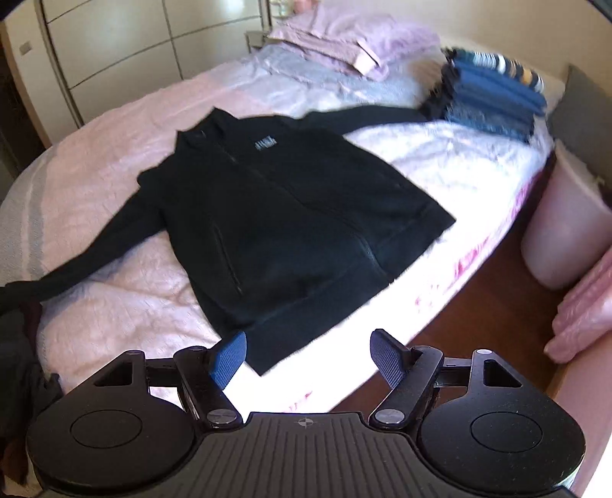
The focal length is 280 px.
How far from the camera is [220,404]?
6.3cm

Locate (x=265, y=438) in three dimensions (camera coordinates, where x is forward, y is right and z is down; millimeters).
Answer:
(51, -9, 35)

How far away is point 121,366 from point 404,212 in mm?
564

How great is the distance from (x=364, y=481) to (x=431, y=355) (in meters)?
0.057

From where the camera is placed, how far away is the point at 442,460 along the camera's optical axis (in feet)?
0.138

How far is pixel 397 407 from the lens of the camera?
6.1 centimetres

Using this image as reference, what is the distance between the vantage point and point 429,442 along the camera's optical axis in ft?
0.157

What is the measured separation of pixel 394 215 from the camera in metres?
0.553

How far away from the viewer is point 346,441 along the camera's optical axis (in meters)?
0.050

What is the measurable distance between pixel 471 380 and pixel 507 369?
0.015 meters

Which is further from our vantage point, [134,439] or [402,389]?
[402,389]

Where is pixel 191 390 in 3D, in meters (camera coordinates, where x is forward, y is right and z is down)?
(0.069, -0.033, 0.034)

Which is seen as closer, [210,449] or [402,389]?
[210,449]

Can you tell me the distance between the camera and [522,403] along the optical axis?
2.06 inches

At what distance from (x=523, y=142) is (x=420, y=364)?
129.6 centimetres

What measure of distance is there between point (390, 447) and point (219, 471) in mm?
33

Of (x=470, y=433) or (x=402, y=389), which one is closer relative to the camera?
(x=470, y=433)

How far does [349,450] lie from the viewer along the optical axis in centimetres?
4.8

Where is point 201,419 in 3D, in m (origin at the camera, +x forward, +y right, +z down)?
(0.057, -0.026, 0.036)

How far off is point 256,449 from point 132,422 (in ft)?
0.098

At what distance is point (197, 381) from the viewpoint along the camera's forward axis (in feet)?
0.240
